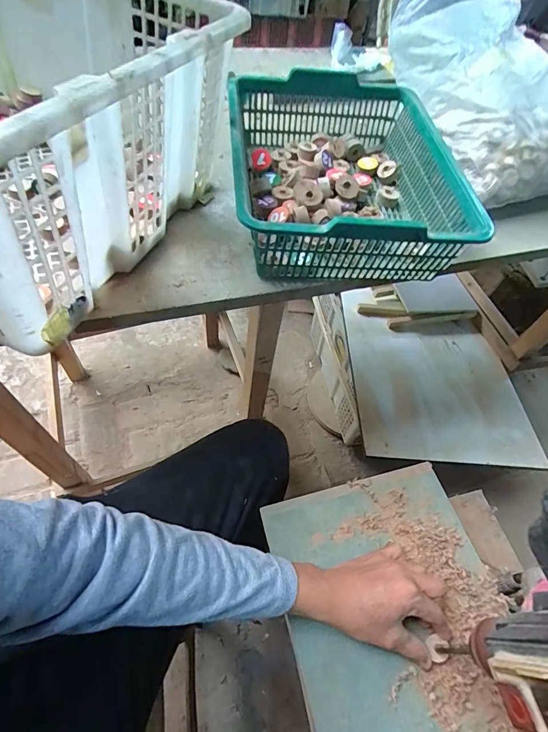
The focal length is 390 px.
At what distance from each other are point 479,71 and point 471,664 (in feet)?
2.140

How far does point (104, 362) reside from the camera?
4.025ft

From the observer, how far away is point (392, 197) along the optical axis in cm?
46.2

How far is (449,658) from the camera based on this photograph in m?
0.402

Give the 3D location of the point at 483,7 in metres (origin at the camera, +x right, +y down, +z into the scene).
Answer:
(0.262, -0.448, 0.487)

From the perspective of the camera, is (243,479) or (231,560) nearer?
(231,560)

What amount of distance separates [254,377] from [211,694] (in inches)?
25.23

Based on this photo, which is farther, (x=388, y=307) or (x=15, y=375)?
(x=15, y=375)

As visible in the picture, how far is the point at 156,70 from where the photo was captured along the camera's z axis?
0.832 feet

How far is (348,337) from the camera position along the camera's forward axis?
0.974 metres

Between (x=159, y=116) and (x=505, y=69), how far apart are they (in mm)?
411

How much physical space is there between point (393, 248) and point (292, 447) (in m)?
0.857

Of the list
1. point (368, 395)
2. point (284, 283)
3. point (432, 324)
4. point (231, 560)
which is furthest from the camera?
point (432, 324)

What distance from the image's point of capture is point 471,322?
3.350 feet

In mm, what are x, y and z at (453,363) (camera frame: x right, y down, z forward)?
(440, -5, 955)

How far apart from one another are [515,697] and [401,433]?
66.2 cm

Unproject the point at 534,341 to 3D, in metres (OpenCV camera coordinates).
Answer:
(0.587, -0.056, 0.876)

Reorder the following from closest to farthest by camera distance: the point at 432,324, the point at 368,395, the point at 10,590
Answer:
the point at 10,590 < the point at 368,395 < the point at 432,324

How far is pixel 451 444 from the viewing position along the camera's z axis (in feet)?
2.623

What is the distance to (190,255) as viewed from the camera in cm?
40.1

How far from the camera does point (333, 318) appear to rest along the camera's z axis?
111.2 centimetres

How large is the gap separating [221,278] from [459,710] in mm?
484
